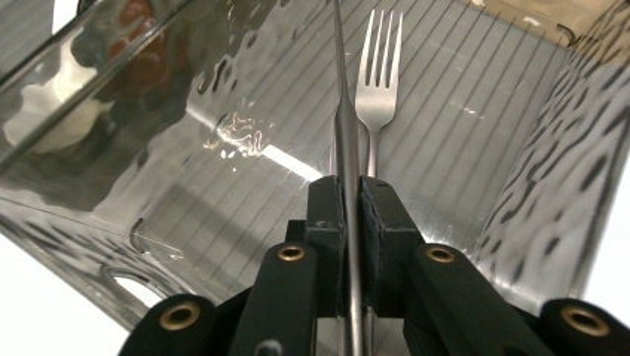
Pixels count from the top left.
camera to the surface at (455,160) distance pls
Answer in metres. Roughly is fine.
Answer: Approximately 0.18 m.
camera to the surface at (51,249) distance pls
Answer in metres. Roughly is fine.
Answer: Approximately 0.09 m.
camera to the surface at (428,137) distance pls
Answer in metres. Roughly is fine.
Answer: Approximately 0.18 m.
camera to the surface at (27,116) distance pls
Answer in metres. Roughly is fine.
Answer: Approximately 0.11 m.
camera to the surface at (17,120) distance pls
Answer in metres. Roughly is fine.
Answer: Approximately 0.11 m.
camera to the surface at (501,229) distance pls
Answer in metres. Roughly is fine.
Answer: Approximately 0.15 m.
